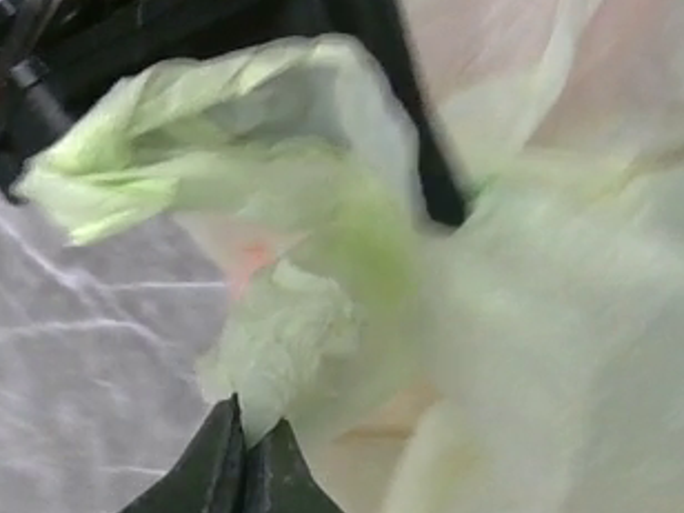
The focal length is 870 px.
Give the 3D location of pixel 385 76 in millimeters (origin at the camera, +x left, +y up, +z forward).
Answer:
(-11, 46, 228)

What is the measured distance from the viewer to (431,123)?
23.7 cm

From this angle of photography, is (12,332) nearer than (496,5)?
No

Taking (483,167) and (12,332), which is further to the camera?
(12,332)

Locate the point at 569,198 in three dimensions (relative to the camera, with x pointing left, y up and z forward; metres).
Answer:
(-0.069, 0.017, 0.272)

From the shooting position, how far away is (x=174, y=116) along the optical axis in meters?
0.171

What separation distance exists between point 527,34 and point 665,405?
5.19 inches

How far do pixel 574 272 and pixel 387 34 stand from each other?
93 millimetres

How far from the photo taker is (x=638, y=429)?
0.283 metres

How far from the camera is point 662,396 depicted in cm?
28.3

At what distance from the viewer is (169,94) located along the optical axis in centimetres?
17.1

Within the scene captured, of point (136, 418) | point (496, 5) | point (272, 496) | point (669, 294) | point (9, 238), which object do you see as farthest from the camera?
point (9, 238)

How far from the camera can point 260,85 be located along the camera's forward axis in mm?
188

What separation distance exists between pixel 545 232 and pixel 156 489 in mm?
186

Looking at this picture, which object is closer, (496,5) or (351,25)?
(351,25)

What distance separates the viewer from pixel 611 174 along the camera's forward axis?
0.283 meters

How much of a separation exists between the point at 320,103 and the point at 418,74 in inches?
1.75

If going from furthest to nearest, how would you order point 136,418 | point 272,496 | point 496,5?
point 136,418, point 496,5, point 272,496

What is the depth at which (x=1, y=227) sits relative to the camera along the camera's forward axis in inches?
19.95

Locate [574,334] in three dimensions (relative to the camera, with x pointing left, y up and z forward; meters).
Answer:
(-0.070, -0.024, 0.265)

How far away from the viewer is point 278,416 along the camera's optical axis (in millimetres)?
134

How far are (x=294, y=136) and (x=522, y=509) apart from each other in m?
0.156
